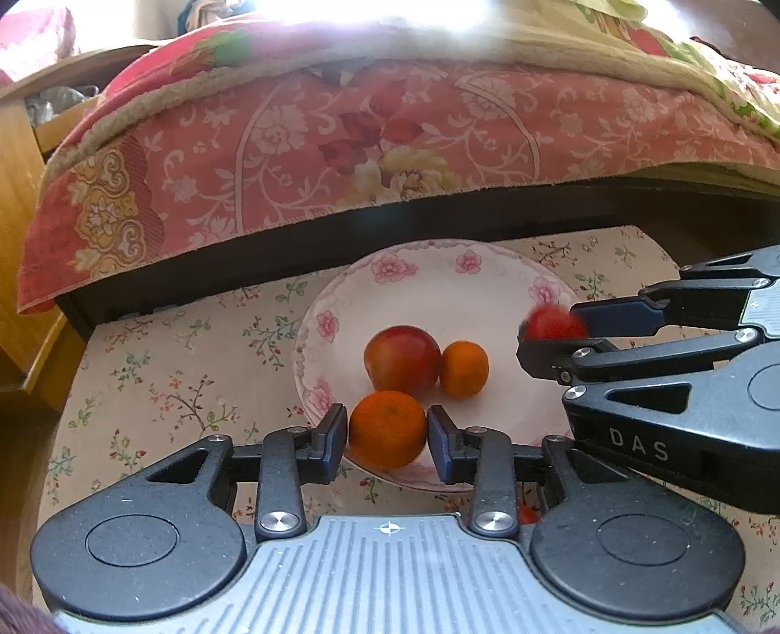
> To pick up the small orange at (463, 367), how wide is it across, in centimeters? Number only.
2.6
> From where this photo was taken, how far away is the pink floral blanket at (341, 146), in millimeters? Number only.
246
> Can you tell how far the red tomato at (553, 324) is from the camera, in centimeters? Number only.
15.7
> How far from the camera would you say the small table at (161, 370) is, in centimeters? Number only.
24.5
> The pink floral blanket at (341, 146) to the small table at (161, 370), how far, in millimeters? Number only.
220
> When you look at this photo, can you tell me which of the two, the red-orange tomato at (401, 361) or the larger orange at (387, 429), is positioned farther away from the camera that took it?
red-orange tomato
